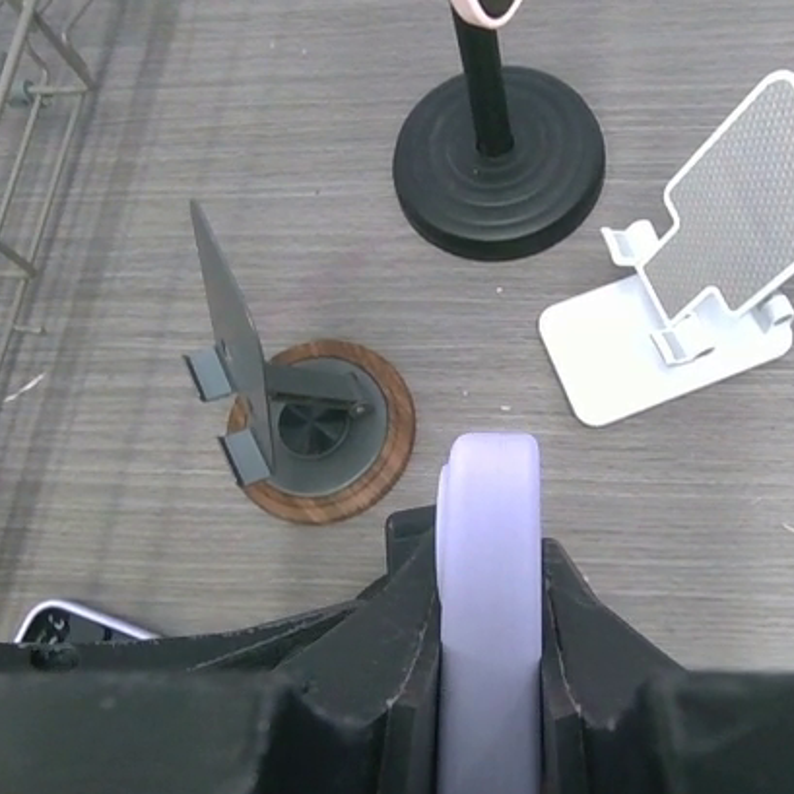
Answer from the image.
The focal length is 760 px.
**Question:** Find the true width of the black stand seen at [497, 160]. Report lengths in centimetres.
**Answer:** 10.9 cm, roughly.

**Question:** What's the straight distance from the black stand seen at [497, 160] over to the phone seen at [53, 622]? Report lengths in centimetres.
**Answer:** About 30.8 cm, straight-line.

